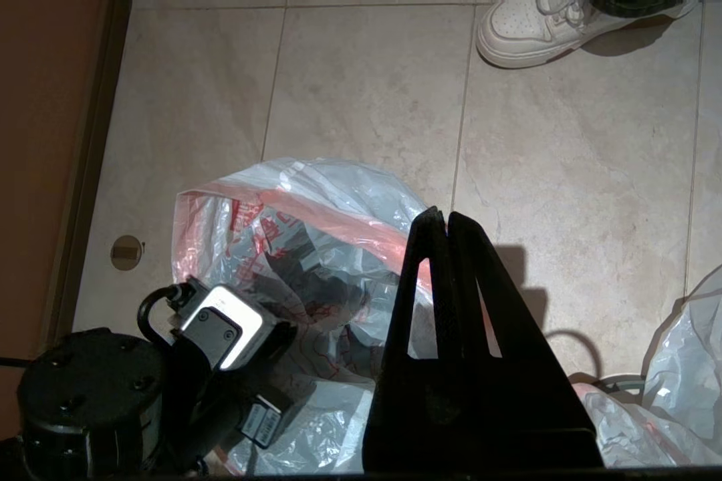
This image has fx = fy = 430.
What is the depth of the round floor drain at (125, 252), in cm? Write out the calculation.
Actual size: about 6.0 cm
Edge pixels: (120, 270), (131, 235)
Apparent size = sqrt((131 - 120)^2 + (270 - 235)^2) = 37 px
Distance = focal length * actual size / apparent size = 430 * 6.0 / 37 = 69.7 cm
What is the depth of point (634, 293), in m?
0.545
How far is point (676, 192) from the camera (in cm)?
54.2
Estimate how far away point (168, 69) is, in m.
0.718
